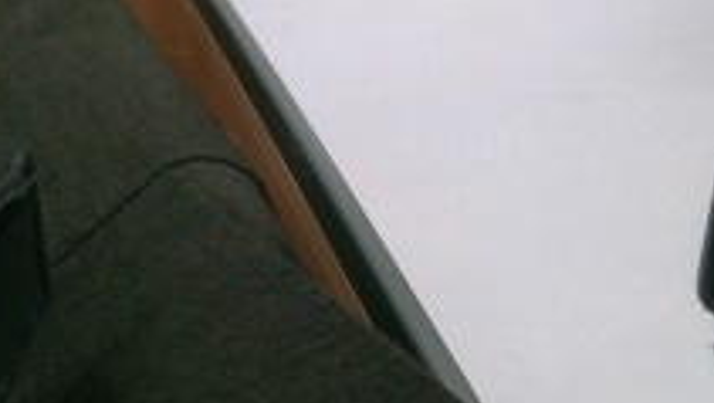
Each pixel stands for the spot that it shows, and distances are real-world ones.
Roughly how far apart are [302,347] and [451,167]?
0.210 meters

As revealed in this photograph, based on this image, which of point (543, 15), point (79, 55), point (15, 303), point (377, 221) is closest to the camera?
point (15, 303)

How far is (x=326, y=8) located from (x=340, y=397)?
326mm

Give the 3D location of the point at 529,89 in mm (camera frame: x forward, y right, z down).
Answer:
(353, 81, -53)

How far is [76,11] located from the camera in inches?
7.73

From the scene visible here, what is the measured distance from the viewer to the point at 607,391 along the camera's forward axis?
9.10 inches

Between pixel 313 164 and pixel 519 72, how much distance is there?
23.9 centimetres

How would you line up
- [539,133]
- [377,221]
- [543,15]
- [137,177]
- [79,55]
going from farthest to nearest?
1. [543,15]
2. [539,133]
3. [377,221]
4. [79,55]
5. [137,177]

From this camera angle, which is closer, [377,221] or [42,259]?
[42,259]

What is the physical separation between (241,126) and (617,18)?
0.315m

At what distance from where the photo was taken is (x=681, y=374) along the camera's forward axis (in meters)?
0.240

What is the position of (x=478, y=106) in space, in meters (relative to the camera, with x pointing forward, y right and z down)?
(0.338, 0.055, -0.044)

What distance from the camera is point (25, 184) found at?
0.267ft

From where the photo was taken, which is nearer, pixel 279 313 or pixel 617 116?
pixel 279 313

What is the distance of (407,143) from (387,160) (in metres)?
0.015

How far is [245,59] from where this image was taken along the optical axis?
6.97 inches

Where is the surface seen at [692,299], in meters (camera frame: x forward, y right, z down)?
(0.264, 0.114, 0.033)

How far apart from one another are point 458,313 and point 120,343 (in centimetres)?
15.4

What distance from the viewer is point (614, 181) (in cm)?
30.9

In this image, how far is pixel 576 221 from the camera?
28.7cm

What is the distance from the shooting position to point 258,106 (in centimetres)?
17.1

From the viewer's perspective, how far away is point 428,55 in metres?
0.365

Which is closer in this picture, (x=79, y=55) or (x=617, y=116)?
(x=79, y=55)
